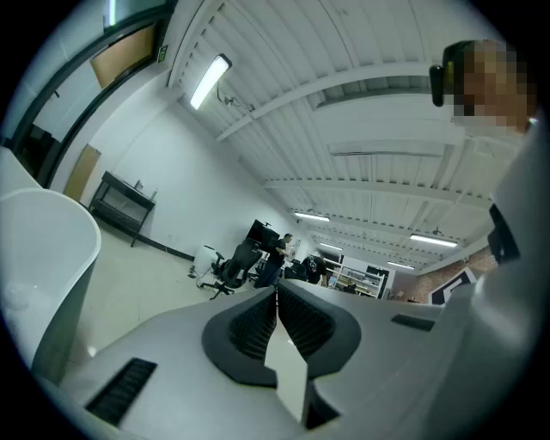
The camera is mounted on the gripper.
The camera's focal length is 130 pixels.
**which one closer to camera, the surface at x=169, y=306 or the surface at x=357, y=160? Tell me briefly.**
The closer one is the surface at x=169, y=306.

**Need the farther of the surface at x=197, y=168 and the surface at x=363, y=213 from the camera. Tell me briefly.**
The surface at x=363, y=213, it's more distant.

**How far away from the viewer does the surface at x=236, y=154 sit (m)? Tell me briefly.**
About 3.03 m from the camera.

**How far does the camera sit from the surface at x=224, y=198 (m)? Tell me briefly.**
3.04 m, roughly.

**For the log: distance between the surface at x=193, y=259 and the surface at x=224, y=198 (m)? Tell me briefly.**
It comes to 1.63 m.

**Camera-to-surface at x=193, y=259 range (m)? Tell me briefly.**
2.69 m.

